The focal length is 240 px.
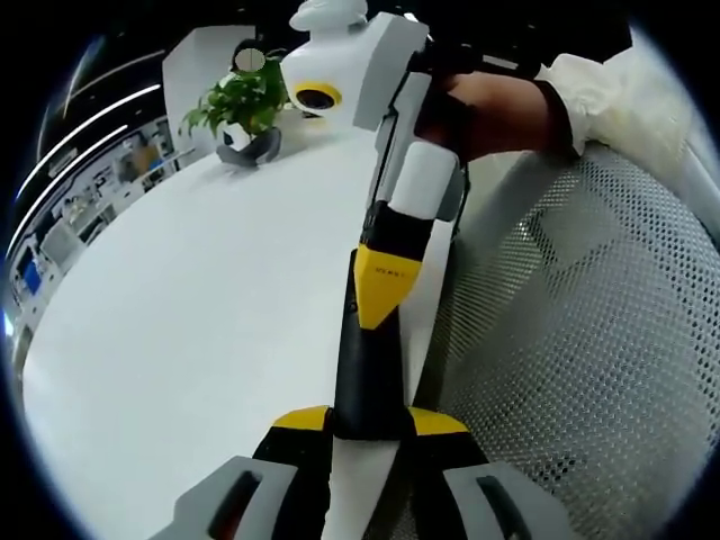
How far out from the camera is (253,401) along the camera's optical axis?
0.422 ft

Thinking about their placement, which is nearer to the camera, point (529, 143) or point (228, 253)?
point (529, 143)

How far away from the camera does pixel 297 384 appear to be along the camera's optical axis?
0.455 ft

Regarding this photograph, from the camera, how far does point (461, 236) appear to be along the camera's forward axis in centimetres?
22.7

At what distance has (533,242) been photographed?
13.7 cm

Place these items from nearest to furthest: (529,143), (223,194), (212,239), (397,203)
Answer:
(397,203) < (529,143) < (212,239) < (223,194)

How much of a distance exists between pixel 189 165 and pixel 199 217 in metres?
0.789

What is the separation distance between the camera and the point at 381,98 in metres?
0.101

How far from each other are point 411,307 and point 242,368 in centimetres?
13.3

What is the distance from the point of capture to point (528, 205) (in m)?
0.152

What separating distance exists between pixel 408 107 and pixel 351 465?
17.8 centimetres

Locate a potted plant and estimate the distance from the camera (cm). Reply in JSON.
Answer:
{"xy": [242, 107], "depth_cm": 40.3}

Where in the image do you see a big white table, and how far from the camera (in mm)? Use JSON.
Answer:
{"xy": [191, 305], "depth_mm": 183}

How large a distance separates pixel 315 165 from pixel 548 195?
427 millimetres

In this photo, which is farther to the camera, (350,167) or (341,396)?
(350,167)

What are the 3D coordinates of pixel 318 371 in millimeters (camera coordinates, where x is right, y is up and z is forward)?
(-35, -54, 145)

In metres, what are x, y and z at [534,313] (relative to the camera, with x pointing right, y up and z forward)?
(0.097, -0.014, 0.117)

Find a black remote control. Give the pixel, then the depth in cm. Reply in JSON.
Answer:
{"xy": [365, 384], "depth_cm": 11.6}

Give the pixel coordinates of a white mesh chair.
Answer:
[585,349]

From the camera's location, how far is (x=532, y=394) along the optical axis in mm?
91

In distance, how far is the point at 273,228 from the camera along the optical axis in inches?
10.38
